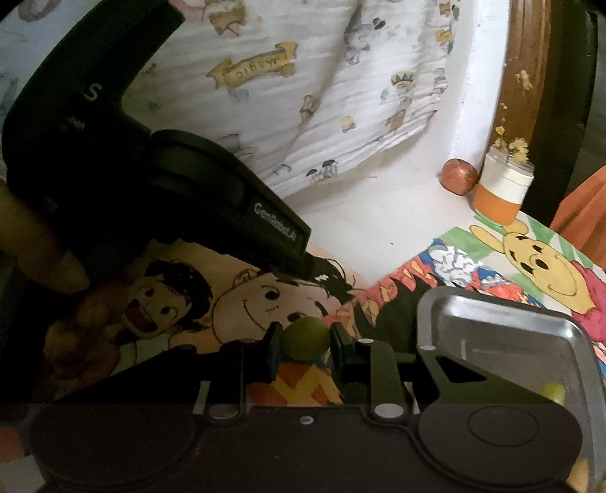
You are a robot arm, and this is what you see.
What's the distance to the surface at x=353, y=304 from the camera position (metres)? 0.215 m from the camera.
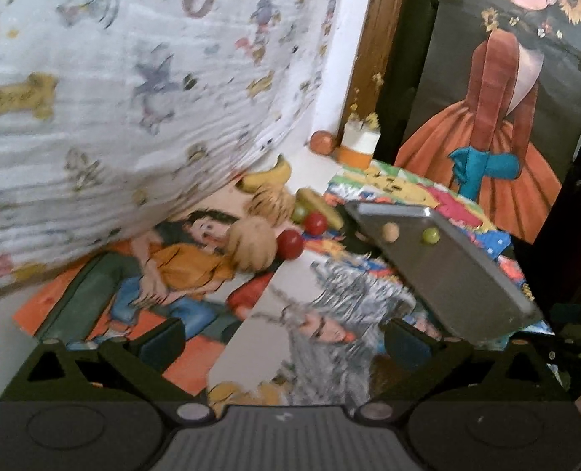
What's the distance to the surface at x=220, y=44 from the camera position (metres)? 0.254 m from the camera.
